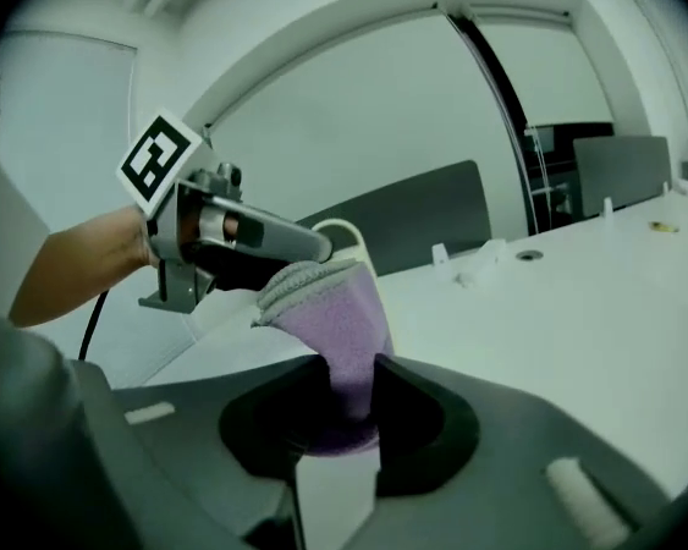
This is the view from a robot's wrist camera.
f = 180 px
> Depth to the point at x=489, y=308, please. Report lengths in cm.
25.6 centimeters from the camera.
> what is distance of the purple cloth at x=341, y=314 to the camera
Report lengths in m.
About 0.084 meters.
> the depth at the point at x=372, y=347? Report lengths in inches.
The point at x=372, y=347 sits about 3.3 inches away.
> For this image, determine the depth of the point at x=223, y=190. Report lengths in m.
Looks like 0.134 meters.
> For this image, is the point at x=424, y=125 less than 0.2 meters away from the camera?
no
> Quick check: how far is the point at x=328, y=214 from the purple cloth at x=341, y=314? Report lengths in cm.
It comes to 50.0 centimeters.
